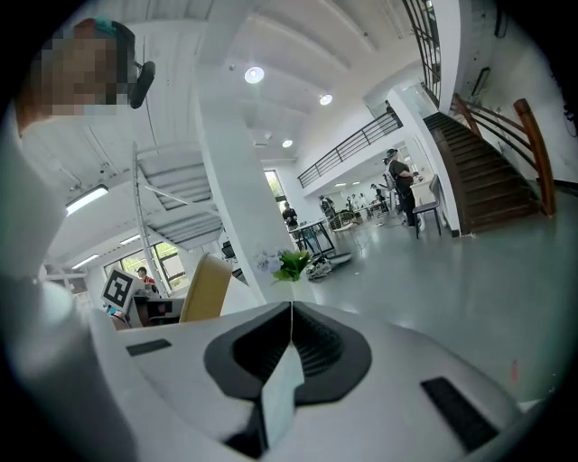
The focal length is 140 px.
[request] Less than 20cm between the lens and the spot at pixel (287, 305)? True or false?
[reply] true
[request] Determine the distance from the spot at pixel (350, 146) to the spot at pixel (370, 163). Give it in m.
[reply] 1.018m
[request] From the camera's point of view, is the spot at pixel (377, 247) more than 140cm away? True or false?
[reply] true
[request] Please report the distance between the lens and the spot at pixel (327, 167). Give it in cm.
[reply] 562.1cm
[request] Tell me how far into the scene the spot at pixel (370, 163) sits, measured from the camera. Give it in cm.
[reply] 441.3cm
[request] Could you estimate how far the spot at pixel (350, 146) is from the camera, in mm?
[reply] 4531mm
